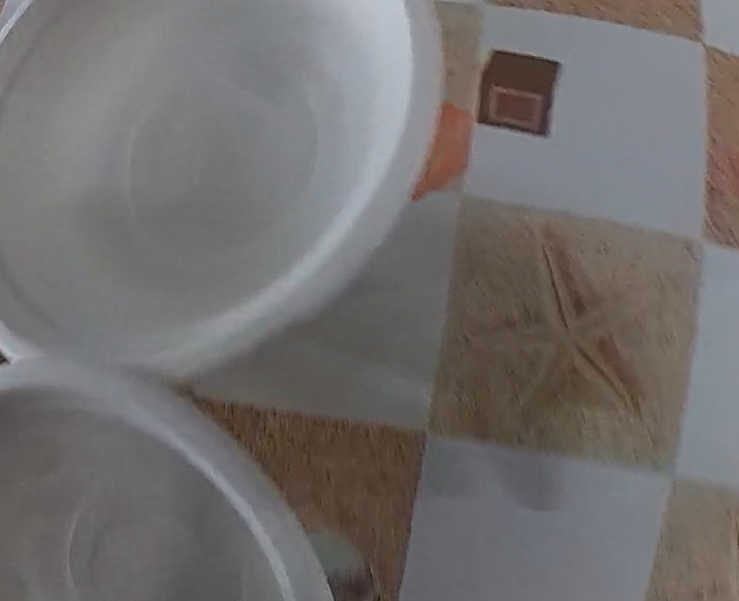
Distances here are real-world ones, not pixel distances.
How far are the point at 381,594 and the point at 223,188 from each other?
5.99 inches

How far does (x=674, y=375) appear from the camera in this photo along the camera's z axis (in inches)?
7.37

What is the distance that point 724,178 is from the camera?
191 mm

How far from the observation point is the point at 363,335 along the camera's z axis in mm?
209

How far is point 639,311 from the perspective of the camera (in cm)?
19.2

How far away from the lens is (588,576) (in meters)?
0.184

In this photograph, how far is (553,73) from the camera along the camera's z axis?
208 millimetres

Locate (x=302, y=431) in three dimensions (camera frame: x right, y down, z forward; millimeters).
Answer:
(-24, 46, 209)

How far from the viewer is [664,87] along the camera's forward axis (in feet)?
0.654

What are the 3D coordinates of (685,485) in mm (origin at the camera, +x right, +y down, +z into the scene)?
(112, 60, 182)

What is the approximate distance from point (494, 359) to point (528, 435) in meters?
0.029

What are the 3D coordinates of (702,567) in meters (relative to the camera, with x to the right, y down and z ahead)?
(0.122, 0.090, 0.176)

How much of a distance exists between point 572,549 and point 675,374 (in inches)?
2.83

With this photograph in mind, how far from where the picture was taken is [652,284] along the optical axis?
19.3cm

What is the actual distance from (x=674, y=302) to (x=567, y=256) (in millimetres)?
41

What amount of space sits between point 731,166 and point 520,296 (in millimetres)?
98

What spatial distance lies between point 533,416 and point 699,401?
6.1cm

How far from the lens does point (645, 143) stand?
198 mm
